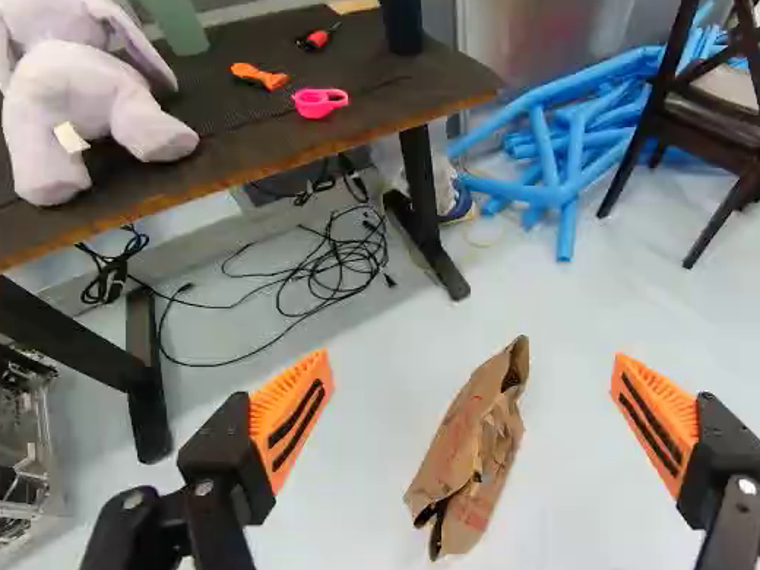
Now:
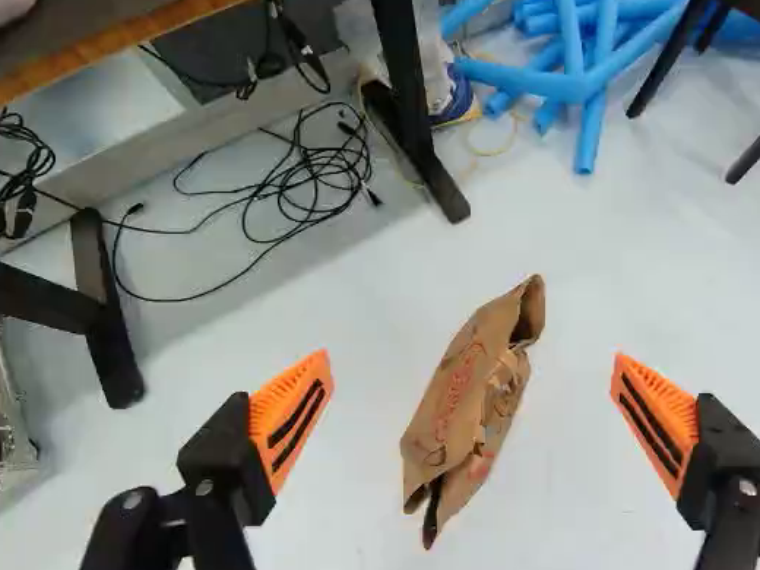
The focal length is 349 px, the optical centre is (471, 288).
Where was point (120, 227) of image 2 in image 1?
[171, 301]
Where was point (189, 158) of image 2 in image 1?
[236, 248]
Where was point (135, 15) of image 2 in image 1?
[267, 161]
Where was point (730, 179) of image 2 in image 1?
[686, 264]
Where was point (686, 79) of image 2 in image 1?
[642, 189]
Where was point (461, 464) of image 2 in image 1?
[462, 488]
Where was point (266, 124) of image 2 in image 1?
[304, 222]
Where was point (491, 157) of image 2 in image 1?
[487, 248]
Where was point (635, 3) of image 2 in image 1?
[595, 136]
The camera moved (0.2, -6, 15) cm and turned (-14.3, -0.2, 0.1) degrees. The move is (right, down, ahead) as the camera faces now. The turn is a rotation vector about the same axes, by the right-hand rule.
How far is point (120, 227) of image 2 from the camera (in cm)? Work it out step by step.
Match in image 1: (171, 301)
Lens distortion: too large to triangulate
Estimated depth ≈ 94.7 cm
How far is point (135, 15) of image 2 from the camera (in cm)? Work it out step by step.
Match in image 1: (267, 161)
Lens distortion: too large to triangulate
Estimated depth ≈ 28.9 cm
